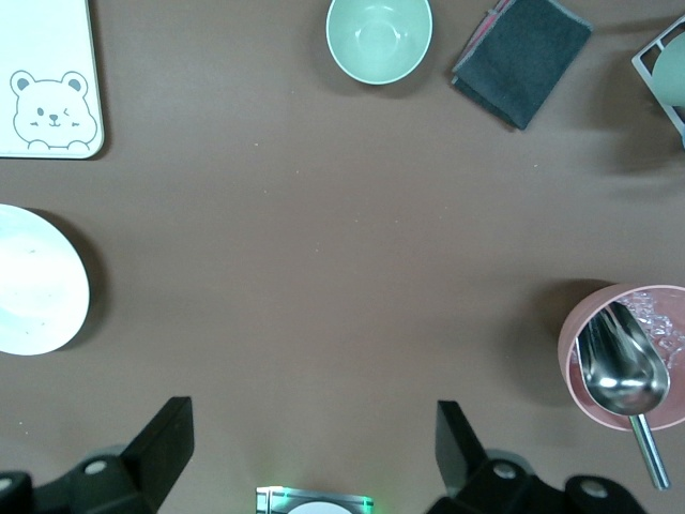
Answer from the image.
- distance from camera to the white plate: 61.0 cm.
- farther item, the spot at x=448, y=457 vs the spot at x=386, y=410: The spot at x=386, y=410.
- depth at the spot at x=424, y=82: 52.7 cm.
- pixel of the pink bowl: x=567, y=353
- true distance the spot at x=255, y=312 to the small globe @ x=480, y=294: No small globe in view.
